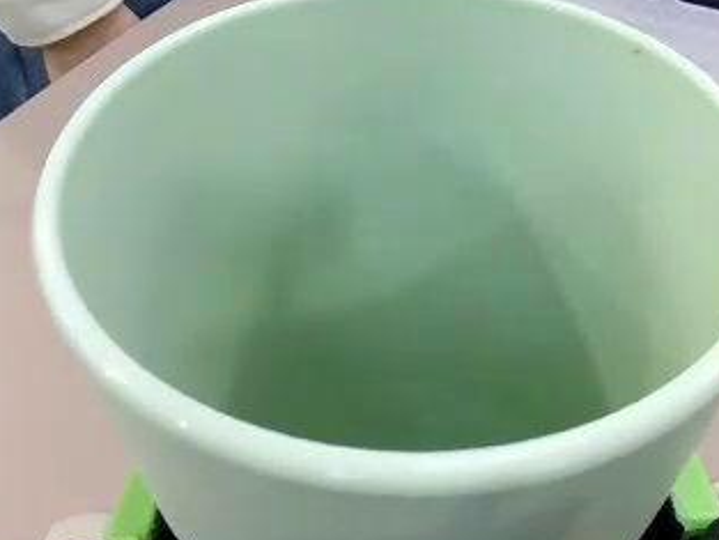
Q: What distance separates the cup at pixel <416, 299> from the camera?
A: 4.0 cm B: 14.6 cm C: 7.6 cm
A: B
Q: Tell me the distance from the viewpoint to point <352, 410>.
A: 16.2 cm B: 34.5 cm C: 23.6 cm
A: A
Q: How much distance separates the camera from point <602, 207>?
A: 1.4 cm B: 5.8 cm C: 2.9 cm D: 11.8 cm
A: D
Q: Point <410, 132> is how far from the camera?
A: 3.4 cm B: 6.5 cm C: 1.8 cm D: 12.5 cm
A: D
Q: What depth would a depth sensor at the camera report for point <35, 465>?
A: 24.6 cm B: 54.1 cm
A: A
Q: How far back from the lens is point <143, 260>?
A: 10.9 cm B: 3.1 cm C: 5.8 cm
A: A
